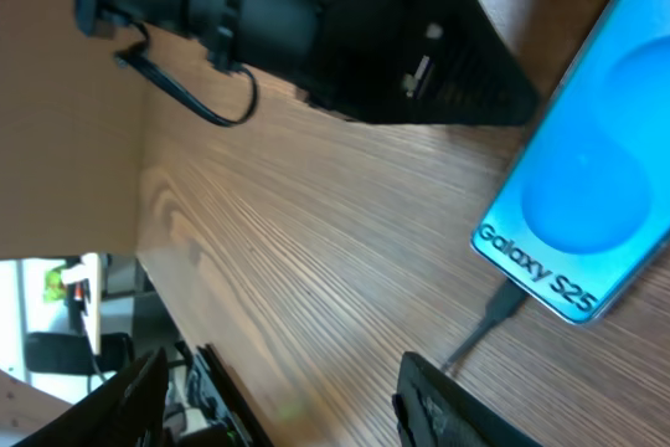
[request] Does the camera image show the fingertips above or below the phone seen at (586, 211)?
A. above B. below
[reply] B
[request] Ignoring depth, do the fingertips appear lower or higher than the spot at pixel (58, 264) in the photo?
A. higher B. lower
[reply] B
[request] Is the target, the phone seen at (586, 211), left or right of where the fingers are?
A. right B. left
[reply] A
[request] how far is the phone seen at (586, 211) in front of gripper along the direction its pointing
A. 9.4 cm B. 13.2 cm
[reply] A
